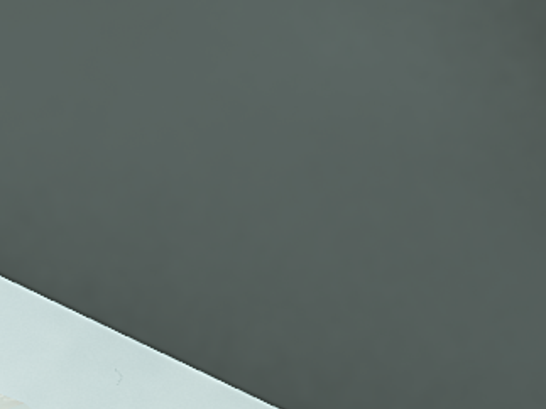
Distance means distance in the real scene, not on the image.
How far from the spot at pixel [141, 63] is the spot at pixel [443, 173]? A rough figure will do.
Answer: 10 centimeters
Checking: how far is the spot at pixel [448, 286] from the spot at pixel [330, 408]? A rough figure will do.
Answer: 6 centimeters
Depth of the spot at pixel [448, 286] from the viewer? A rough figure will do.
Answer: 59 centimeters
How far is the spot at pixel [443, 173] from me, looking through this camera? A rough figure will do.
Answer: 57 centimeters
